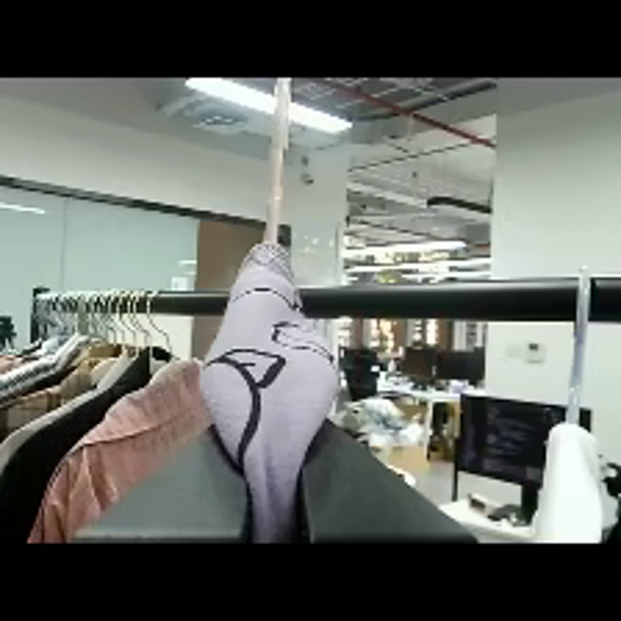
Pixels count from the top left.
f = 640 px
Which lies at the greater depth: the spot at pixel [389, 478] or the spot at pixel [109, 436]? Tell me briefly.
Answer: The farther one is the spot at pixel [109, 436].
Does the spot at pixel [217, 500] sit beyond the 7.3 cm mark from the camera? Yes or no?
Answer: Yes.
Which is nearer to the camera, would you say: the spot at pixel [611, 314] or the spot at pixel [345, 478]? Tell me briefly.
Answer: The spot at pixel [345, 478] is closer.
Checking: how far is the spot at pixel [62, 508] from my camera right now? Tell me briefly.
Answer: Roughly 62.9 cm.
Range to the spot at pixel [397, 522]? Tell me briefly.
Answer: The camera is 10.5 cm from the spot at pixel [397, 522].
